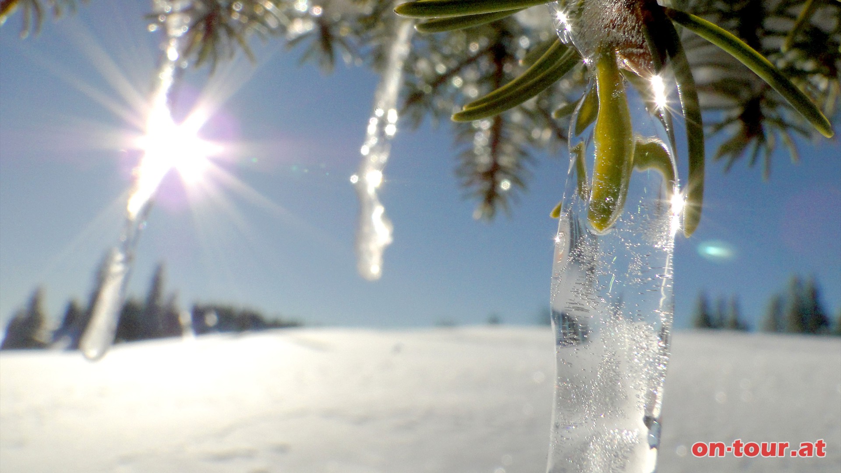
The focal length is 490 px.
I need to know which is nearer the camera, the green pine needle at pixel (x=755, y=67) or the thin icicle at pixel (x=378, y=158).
the green pine needle

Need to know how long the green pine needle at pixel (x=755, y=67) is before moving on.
2.1 centimeters

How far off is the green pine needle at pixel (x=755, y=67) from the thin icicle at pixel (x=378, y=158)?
8.1 centimeters

